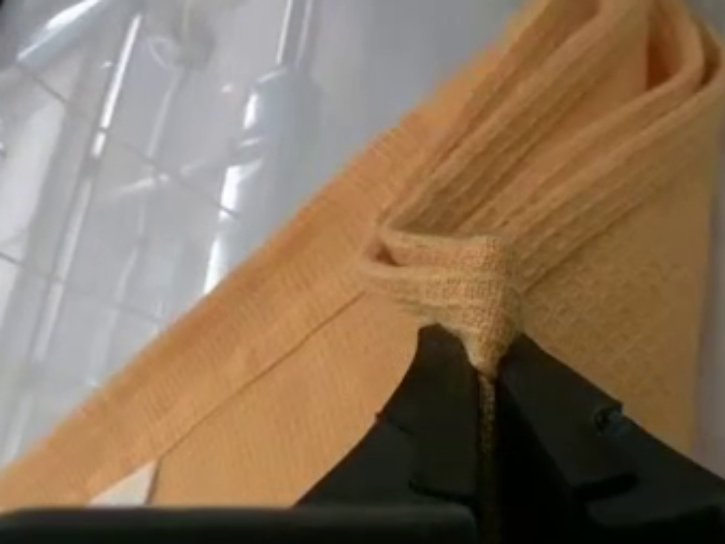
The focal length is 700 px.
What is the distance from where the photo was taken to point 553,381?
8.2 centimetres

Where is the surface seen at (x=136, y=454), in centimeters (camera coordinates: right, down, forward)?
(-7.9, 6.4, 25.3)

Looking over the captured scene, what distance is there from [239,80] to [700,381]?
0.810 feet

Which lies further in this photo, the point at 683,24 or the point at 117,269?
the point at 117,269

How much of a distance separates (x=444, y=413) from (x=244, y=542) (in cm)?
4.1

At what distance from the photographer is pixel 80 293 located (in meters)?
0.346

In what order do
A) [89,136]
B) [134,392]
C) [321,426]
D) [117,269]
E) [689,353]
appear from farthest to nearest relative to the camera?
1. [89,136]
2. [117,269]
3. [134,392]
4. [321,426]
5. [689,353]

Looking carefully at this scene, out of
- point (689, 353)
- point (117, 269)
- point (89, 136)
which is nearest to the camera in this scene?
point (689, 353)

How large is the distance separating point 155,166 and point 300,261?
14.9 centimetres

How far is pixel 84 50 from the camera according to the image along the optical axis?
471 millimetres

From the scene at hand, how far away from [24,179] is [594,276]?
16.41 inches

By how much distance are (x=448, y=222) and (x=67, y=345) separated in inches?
10.27

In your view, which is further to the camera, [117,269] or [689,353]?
[117,269]

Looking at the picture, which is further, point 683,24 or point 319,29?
point 319,29

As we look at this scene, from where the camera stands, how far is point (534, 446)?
2.74 inches

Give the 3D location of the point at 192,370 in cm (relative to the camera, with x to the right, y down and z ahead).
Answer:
(-5.8, 3.4, 24.6)

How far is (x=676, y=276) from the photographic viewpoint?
0.453ft

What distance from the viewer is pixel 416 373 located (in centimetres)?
8.7

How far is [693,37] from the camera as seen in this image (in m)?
0.154

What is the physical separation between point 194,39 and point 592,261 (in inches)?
11.88

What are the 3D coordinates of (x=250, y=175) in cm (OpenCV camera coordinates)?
(-4.6, -4.0, 29.1)

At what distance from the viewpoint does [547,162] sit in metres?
0.134

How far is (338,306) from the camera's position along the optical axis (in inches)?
8.44
